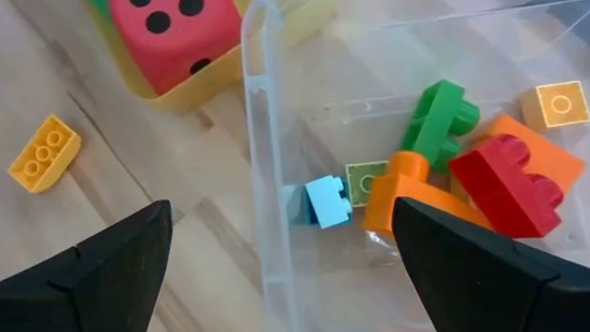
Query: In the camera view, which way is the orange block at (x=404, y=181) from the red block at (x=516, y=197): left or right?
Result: left
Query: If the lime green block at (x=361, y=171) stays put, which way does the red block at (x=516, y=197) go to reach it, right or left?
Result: left
